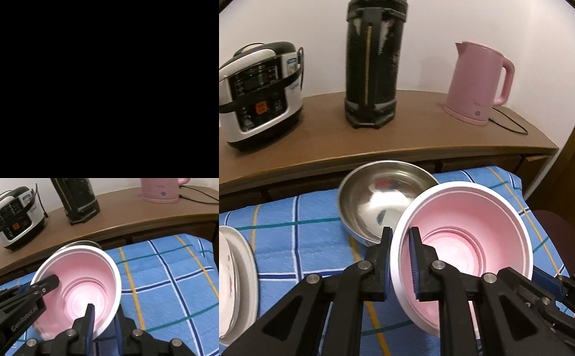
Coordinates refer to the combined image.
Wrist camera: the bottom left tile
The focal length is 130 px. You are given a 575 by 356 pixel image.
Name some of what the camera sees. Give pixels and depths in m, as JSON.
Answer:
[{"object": "blue checked cloth", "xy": [180, 291], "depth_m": 0.208}]

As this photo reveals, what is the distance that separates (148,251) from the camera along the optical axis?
11.51 inches

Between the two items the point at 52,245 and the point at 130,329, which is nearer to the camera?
the point at 130,329

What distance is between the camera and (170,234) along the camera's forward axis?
1.112 feet

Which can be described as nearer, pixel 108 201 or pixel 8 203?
pixel 8 203

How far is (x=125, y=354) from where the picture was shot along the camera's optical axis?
61 mm

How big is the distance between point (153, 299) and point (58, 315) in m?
0.156

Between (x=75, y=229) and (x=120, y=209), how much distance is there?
0.160 m

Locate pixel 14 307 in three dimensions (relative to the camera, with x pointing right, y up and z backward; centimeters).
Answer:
(-7.4, -3.1, -7.8)

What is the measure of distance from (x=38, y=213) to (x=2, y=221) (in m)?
0.139

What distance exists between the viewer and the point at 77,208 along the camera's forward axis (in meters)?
0.344

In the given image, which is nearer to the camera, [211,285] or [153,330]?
[153,330]

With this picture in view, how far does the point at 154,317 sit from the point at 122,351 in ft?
0.478

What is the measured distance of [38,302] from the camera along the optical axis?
0.351 feet

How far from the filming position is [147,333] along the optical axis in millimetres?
73

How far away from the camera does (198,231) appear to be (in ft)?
1.113

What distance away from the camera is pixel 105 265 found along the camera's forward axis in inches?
5.69

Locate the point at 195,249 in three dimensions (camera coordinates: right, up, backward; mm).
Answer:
(212, 46, -264)
